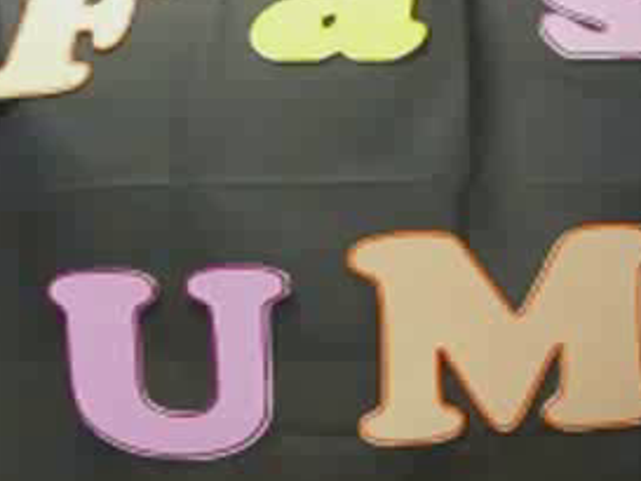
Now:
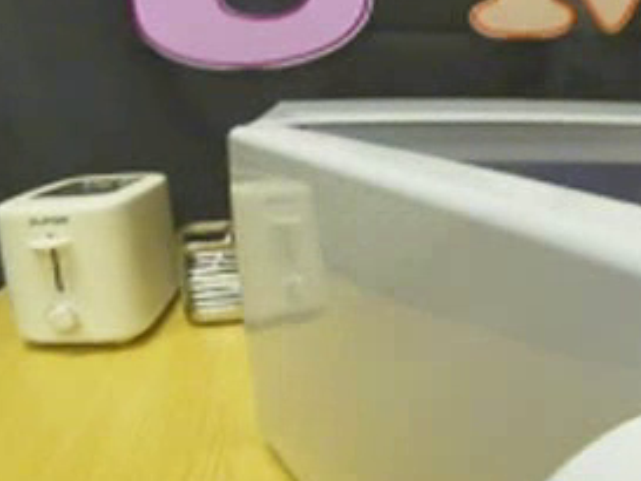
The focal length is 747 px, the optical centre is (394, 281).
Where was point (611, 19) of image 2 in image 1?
[505, 419]
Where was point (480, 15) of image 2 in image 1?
[368, 425]
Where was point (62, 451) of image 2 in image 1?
out of view
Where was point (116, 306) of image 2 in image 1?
out of view
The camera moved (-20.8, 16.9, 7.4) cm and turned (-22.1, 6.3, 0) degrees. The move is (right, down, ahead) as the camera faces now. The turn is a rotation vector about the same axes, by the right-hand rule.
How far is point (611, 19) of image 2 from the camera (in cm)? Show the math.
Match in image 1: (505, 419)
Lens distortion: too large to triangulate
Depth: about 76.4 cm
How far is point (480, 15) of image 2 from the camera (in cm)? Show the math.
Match in image 1: (368, 425)
Lens distortion: too large to triangulate
Depth: about 75.1 cm
